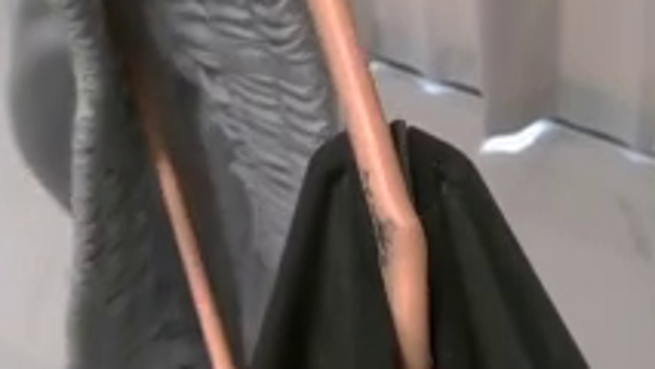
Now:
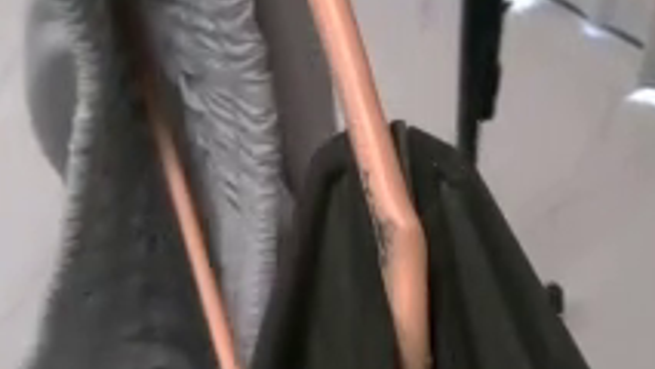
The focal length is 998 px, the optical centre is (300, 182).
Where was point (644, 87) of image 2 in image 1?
[492, 136]
